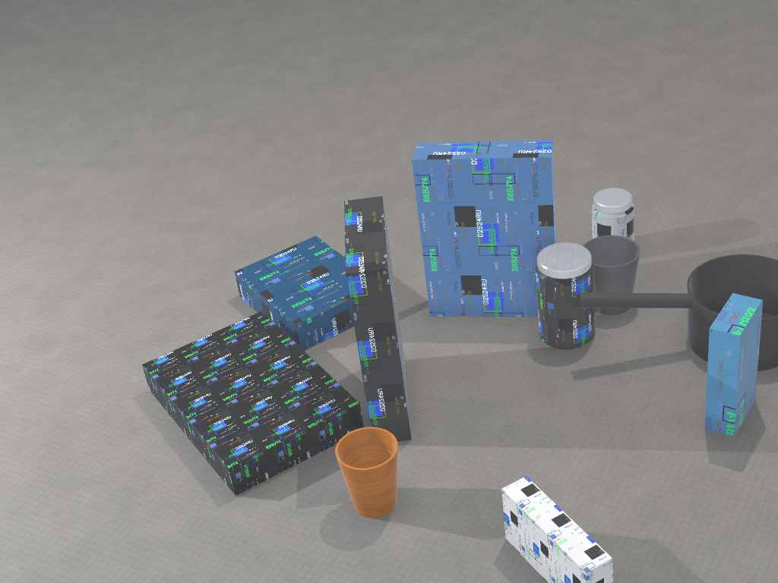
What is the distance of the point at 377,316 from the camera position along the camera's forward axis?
1.568 metres

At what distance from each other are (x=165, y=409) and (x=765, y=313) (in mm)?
933

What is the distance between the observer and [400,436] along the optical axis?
1.685 meters

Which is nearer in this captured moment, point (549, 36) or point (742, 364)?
point (742, 364)

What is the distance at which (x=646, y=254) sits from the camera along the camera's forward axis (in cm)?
201.0

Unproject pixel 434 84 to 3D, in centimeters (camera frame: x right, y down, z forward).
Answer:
(10.3, -46.4, 266.6)

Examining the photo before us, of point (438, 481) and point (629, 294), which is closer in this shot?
point (438, 481)

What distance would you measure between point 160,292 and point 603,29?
51.97 inches

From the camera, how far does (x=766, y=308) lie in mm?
1841

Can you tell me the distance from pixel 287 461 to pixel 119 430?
290mm

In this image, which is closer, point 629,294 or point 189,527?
point 189,527

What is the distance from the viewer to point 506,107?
2530 millimetres

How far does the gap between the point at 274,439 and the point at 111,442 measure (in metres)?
0.280

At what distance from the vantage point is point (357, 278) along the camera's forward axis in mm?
1532

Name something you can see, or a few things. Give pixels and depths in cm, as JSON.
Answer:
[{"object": "jar", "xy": [560, 294], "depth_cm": 175.7}, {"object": "pot", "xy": [713, 295], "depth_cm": 184.3}]

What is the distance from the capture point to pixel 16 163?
2577mm

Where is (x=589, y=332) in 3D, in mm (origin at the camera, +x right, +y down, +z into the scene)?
(306, 63, 1813)

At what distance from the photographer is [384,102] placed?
2620 mm
